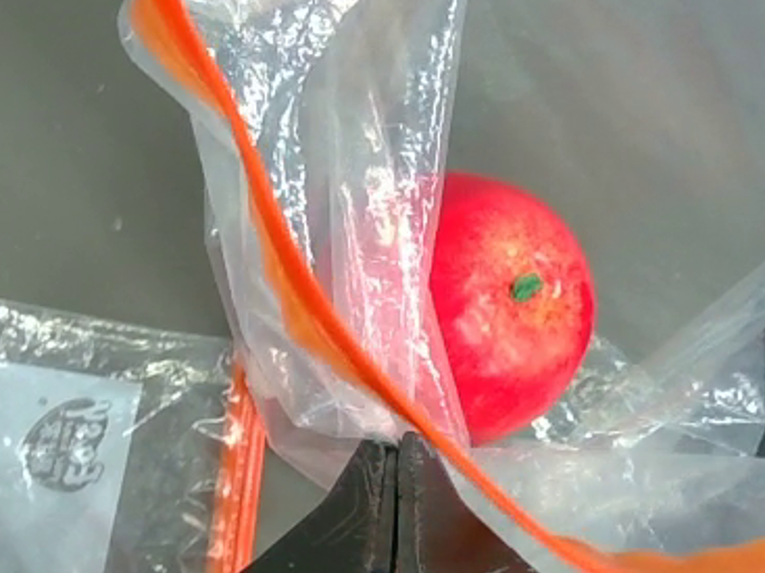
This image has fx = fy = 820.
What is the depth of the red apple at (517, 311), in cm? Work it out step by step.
Physical size ≈ 6.3 cm
Endpoints: (481, 178), (544, 409)
Size in pixels = √((544 - 481)² + (409 - 178)²) = 239 px
Depth = focal length × physical size / size in pixels = 820 × 6.3 / 239 = 21.6 cm
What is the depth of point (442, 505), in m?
0.107
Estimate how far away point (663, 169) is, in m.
0.345
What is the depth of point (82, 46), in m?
0.252
